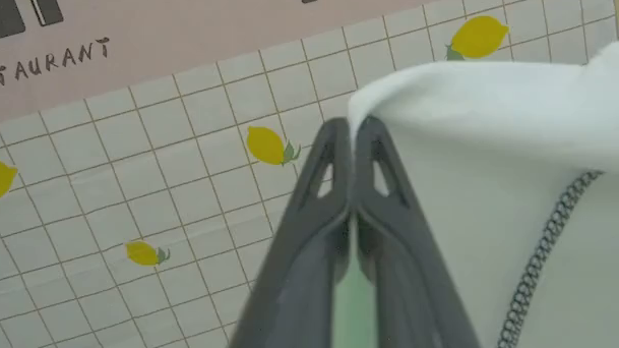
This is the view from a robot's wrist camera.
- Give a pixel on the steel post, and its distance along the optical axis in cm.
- steel post not found
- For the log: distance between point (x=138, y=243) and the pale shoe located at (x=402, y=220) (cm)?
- not in frame
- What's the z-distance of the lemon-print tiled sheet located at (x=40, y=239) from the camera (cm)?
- 61.0 centimetres
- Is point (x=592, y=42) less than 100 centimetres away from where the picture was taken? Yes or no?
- yes
